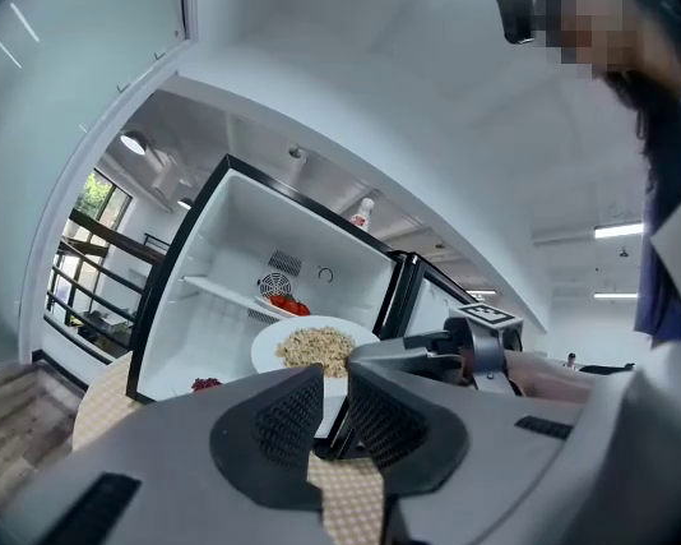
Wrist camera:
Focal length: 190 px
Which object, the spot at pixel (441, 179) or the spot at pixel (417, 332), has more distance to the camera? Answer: spot at pixel (441, 179)
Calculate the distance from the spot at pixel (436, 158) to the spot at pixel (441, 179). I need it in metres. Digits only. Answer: 0.23
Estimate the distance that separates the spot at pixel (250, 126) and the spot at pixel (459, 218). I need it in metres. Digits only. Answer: 3.31
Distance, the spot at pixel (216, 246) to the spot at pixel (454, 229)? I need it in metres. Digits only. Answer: 2.00
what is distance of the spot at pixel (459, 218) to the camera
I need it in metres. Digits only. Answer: 1.78
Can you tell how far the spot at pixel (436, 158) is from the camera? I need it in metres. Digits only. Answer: 1.68
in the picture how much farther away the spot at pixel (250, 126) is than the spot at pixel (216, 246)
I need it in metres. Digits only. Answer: 2.09
